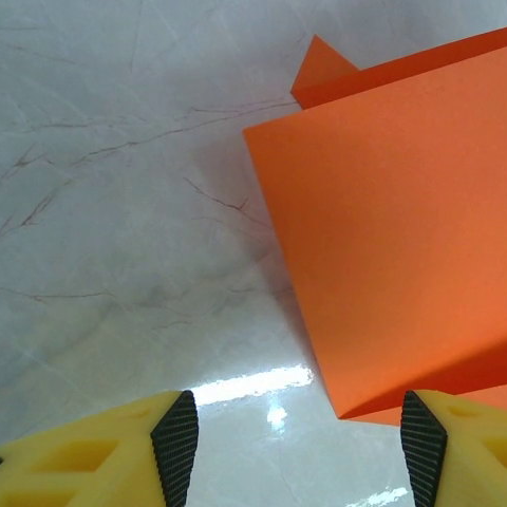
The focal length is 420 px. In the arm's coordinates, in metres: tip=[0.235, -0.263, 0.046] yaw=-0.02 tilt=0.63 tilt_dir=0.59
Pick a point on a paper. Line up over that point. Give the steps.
Paper: at (426, 185)
Going straight down, the gripper lands at: (244, 369)
Gap right in the picture ≈ 0.038 m
Gap up in the picture ≈ 0.051 m
Picture right, in the arm's axes = (cos(yaw), sin(yaw)) = (cos(-0.02), sin(-0.02)) = (1.000, -0.020)
Picture up, in the arm's axes = (-sin(yaw), cos(yaw)) = (0.020, 1.000)
Move = gap right × picture right + gap up × picture up = 0.038 × (1.000, -0.020) + 0.051 × (0.020, 1.000) = (0.039, 0.050) m
New position = tip + move = (0.235, -0.263) + (0.039, 0.050) = (0.274, -0.213) m
Length of the move = √(0.039² + 0.050²) = 0.063 m
Lined up to begin with (within 0.02 m)? 0.063 ≥ 0.02, so no
